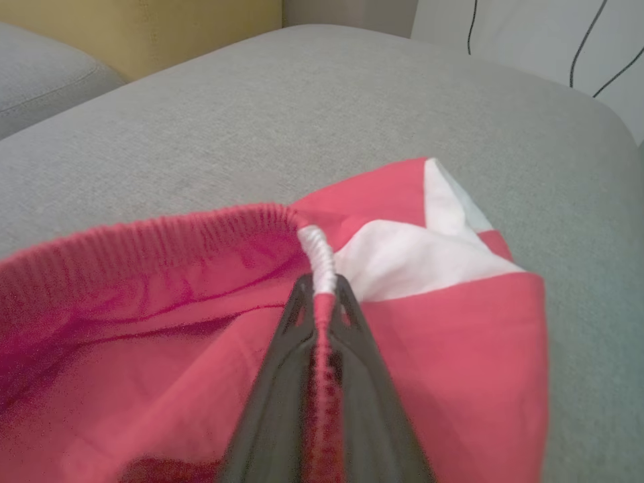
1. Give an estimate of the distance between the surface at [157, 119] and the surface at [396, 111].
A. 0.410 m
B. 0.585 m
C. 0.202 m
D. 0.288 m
C.
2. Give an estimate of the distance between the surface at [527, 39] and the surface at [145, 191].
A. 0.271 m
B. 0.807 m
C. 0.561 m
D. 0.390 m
B.
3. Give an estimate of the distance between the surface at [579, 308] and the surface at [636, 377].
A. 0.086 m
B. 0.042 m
B.
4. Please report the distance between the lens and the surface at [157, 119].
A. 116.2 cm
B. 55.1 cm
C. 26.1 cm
C.
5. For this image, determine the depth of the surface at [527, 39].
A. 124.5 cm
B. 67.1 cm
B.
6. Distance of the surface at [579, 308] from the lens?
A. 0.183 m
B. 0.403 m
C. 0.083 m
A.
